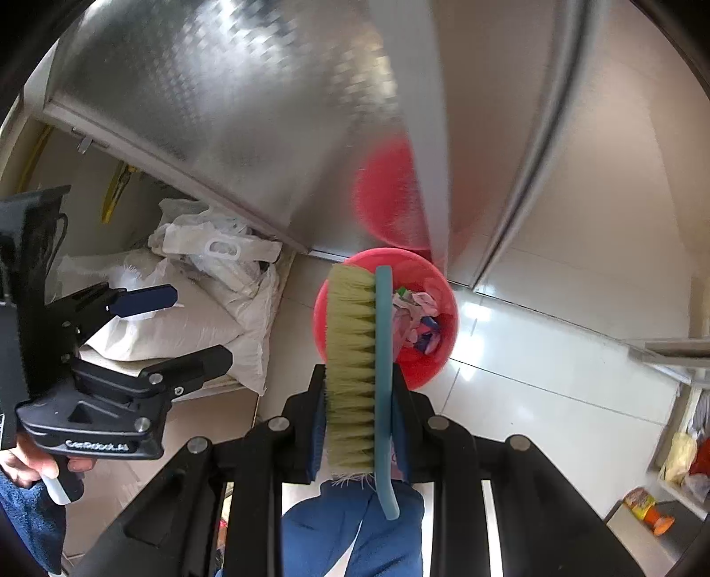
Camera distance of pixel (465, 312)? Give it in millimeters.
Around 581 mm
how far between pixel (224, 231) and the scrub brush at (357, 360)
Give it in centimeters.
Around 44.2 cm
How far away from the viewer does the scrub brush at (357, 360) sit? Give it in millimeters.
Around 109 mm
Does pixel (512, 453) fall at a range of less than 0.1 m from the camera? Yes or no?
Yes
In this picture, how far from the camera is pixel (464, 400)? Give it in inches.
Around 22.1 in
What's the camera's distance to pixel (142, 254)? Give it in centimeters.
Around 36.6 cm
